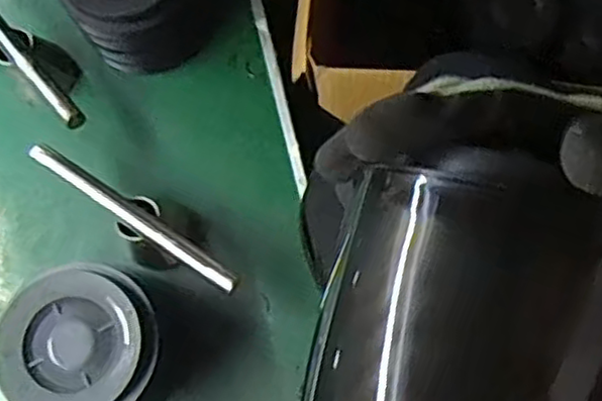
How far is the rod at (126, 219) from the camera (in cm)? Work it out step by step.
Edge pixels: (30, 149), (236, 285)
Physical span ≈ 20.8 cm
Span in the image = √((236 - 30)² + (285 - 149)²) = 247 px
Focal length ≈ 690 px
Distance = focal length · physical span / span in the image = 690 · 20.8 / 247 = 58.1 cm
